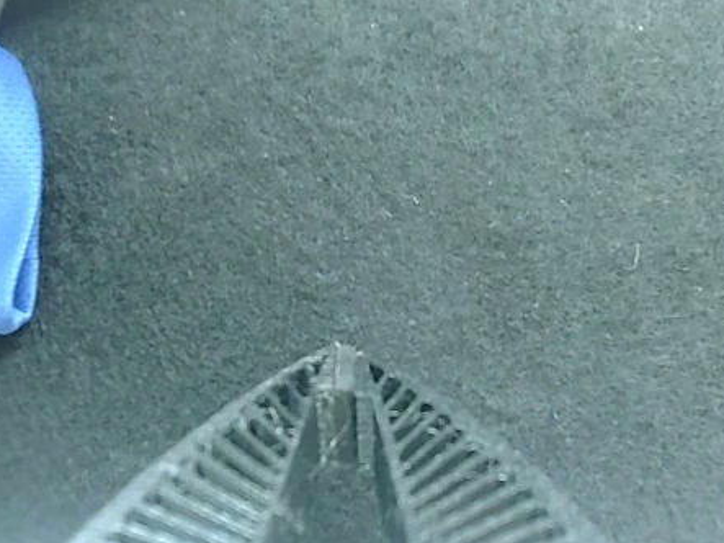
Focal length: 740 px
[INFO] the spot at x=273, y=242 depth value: 5.9 inches
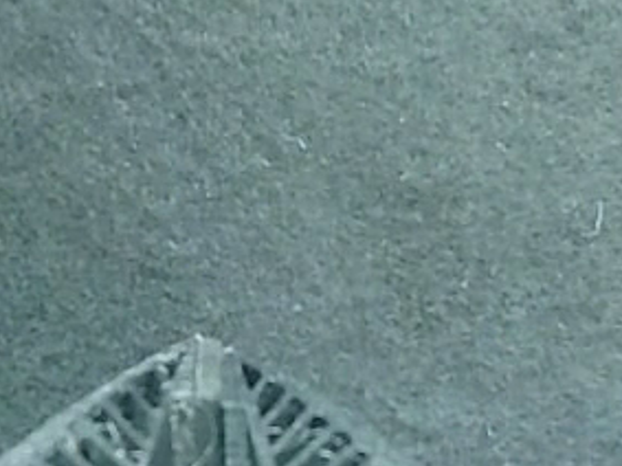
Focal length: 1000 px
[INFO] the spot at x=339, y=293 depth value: 5.8 inches
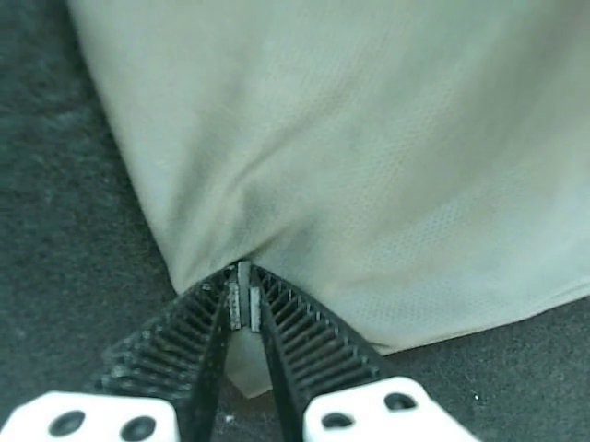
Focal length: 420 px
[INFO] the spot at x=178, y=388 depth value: 3.7 inches
